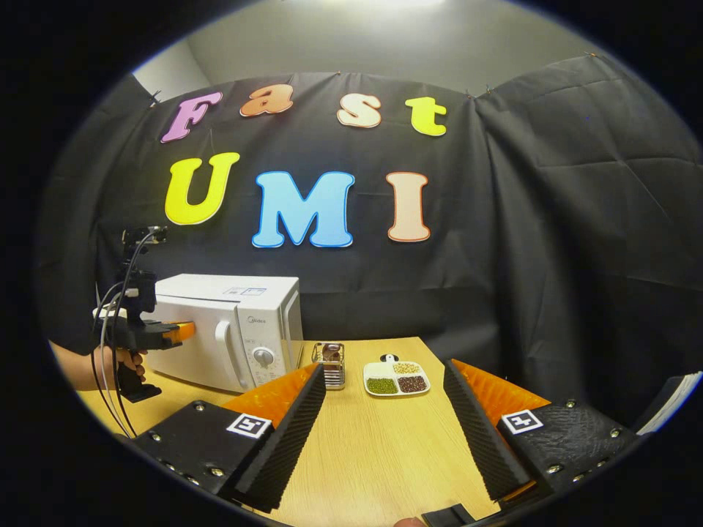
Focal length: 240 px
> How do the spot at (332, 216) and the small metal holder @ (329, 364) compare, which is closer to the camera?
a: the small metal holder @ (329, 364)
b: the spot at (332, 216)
a
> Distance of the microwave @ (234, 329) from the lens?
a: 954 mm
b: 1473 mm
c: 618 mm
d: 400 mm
d
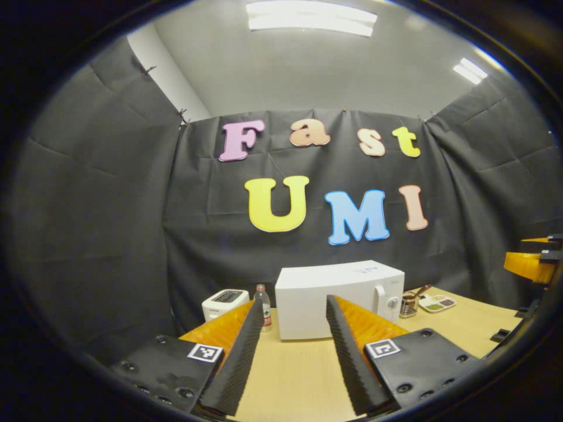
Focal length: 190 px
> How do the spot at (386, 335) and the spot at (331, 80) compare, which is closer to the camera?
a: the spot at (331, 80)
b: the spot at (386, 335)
b
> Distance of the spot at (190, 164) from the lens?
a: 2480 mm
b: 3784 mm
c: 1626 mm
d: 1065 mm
d
